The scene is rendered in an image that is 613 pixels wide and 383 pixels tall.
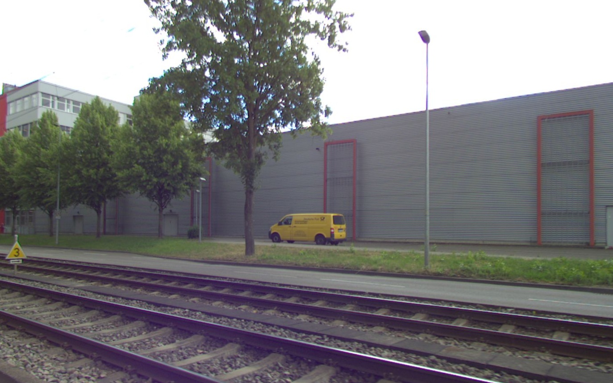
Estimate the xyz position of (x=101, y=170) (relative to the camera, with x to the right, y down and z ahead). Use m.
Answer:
(-19.18, -1.94, 39.95)

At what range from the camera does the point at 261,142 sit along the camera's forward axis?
23.1m

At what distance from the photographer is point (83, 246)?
125 feet

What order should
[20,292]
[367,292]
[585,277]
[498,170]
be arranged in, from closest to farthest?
[20,292]
[367,292]
[585,277]
[498,170]

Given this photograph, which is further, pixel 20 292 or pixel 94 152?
pixel 94 152

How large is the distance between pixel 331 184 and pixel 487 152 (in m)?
11.2

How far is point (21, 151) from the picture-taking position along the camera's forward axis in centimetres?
4534

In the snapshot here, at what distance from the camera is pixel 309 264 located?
18.8 meters

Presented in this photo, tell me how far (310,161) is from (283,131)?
13.2 meters

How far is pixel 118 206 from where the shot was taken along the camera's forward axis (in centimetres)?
5007

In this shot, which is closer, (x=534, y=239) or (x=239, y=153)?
(x=239, y=153)

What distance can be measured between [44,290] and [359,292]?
7.47 meters

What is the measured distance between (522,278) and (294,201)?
80.7ft

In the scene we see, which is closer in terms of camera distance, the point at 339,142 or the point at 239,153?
the point at 239,153

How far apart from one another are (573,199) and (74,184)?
3819cm

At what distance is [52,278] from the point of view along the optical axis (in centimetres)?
1219

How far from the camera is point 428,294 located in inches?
435

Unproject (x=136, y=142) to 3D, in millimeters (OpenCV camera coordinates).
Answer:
(-13632, -3890, 34792)

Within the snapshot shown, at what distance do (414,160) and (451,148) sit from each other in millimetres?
2496

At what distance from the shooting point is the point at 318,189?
36.4 metres

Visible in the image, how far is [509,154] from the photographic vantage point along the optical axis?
96.8 ft

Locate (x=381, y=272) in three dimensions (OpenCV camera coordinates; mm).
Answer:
(2693, 2878, 16459)

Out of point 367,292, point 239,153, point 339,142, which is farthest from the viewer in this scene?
point 339,142
